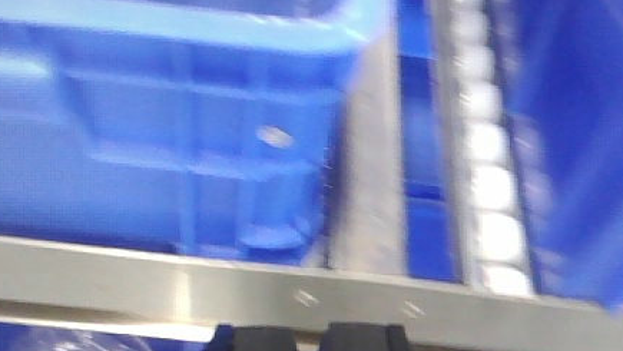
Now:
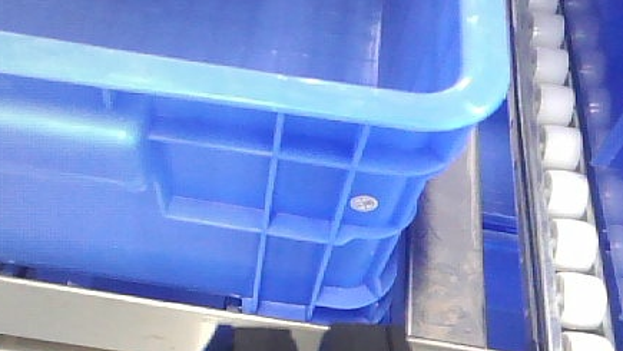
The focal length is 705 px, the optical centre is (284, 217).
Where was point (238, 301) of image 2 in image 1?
[174, 247]
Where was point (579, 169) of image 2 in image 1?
[500, 122]
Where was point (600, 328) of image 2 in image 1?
[519, 264]
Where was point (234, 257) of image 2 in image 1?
[161, 198]
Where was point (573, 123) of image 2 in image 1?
[495, 80]
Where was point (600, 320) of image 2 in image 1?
[518, 256]
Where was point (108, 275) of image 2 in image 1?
[47, 227]
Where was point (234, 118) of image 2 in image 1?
[141, 51]
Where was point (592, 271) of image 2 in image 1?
[511, 213]
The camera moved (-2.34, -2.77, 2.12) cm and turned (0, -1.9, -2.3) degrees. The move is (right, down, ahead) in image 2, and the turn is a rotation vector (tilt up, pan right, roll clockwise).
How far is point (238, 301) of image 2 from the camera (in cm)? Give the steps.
In image 1: (174, 247)
Lens distortion: small
Without the rotation = (174, 247) rotated by (0, 1.9, 2.3) degrees = (197, 243)
Disparity in y = 243 − 301 = -58 px
Pixels from centre = 243 − 217 = 26 px
Depth = (focal length × move down − pixels from centre × move ahead) ÷ disparity = (705 × (-2.77) − 26 × 2.12) ÷ (-58) = (-1952.85 − 55.12) ÷ (-58) = -2007.97 ÷ (-58) = 34.6 cm
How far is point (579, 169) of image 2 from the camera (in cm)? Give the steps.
In image 1: (500, 122)
Lens distortion: small
Without the rotation = (500, 122) rotated by (0, 1.9, 2.3) degrees = (530, 130)
Disparity in x = 530 − 579 = -49 px
Pixels from centre = 530 − 284 = 246 px
Depth = (focal length × move right − pixels from centre × move ahead) ÷ disparity = (705 × (-2.34) − 246 × 2.12) ÷ (-49) = (-1649.7 − 521.52) ÷ (-49) = -2171.22 ÷ (-49) = 44.3 cm
